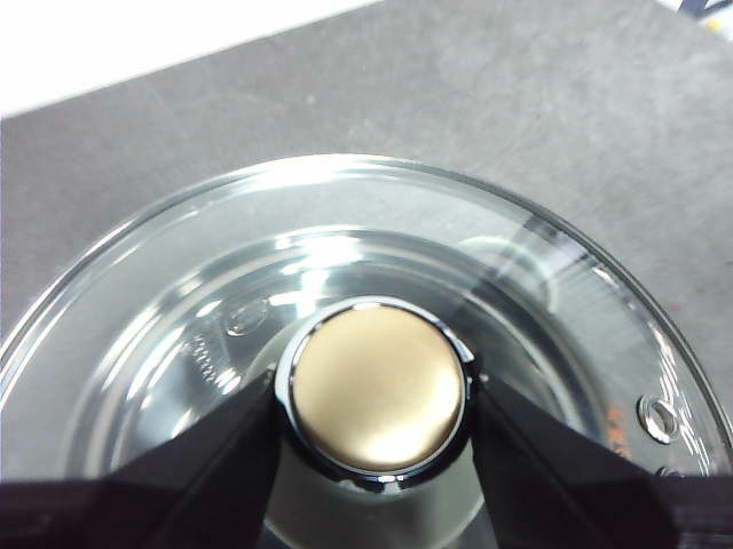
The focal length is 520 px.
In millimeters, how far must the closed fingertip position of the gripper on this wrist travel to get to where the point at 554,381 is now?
84

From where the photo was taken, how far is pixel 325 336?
112 mm

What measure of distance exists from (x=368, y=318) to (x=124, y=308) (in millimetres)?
111

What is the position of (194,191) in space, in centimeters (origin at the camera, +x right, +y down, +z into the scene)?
(-6.9, -3.2, 20.0)

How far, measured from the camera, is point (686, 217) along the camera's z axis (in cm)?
51.9

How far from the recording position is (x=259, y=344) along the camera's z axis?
18.7 centimetres

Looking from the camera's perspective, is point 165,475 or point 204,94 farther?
point 204,94

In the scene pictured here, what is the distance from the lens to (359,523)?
0.115 meters

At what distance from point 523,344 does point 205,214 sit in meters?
0.130

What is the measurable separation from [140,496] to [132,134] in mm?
547

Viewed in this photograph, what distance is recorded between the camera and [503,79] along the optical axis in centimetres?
63.9

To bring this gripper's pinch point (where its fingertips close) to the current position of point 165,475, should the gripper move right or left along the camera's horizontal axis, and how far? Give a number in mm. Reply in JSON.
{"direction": "left", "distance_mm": 32}

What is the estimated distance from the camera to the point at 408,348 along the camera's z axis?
11.1cm

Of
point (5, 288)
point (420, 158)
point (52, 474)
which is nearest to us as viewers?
point (52, 474)

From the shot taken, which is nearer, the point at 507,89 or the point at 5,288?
the point at 5,288

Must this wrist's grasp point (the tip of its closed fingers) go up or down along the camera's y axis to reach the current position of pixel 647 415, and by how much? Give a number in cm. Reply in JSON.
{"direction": "down", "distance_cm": 1.9}

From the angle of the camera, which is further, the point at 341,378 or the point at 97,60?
the point at 97,60

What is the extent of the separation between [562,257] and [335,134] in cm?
40.5

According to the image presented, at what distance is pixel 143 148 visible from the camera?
524 millimetres

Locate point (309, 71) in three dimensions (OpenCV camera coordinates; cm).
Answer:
(-7.8, -24.3, 62.2)

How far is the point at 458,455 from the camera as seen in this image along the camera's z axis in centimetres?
10.6

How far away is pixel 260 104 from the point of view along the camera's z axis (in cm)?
57.8

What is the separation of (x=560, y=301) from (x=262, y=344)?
0.111 metres

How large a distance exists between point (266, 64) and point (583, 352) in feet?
1.827

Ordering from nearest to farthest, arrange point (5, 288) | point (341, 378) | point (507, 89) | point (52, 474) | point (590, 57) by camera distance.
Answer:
1. point (341, 378)
2. point (52, 474)
3. point (5, 288)
4. point (507, 89)
5. point (590, 57)

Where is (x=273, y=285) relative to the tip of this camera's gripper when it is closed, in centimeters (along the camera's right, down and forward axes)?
(-3.9, -2.3, 6.6)

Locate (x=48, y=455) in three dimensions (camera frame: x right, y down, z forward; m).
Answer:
(-0.111, 0.062, 0.178)
